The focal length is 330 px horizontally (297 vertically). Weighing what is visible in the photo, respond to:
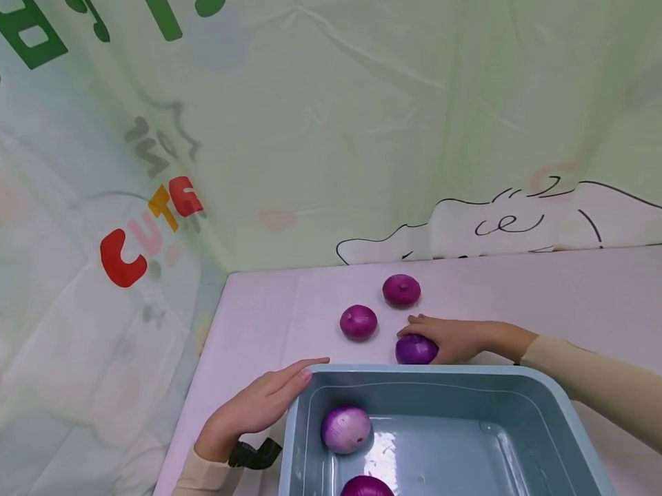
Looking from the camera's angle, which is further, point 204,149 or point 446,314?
point 446,314

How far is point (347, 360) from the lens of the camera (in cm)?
64.5

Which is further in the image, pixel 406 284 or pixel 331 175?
pixel 406 284

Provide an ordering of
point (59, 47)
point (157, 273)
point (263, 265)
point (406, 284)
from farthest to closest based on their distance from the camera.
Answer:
point (263, 265), point (406, 284), point (157, 273), point (59, 47)

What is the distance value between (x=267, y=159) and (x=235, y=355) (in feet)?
1.50

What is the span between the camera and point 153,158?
0.58m

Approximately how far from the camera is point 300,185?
24.92 inches

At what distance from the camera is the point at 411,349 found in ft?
1.95

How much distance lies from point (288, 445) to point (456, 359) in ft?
0.95

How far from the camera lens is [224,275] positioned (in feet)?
2.84

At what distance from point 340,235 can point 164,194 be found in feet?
1.27

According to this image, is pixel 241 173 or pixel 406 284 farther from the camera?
pixel 406 284

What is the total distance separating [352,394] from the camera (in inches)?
21.23

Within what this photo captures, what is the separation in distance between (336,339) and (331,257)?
0.758 ft

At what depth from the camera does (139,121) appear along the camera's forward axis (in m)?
0.54

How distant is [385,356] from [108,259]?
0.52 meters

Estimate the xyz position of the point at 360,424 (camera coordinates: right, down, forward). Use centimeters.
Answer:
(4.2, 29.2, 50.4)

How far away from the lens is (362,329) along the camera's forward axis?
64.9 cm

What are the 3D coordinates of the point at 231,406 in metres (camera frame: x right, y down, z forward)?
(-0.130, 0.231, 0.418)

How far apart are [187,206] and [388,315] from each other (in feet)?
1.64

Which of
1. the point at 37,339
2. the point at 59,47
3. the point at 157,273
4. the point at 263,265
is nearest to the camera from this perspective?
the point at 37,339

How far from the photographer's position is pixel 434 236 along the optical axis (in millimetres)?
800

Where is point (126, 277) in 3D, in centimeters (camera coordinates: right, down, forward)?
(-33.7, 5.4, 50.2)
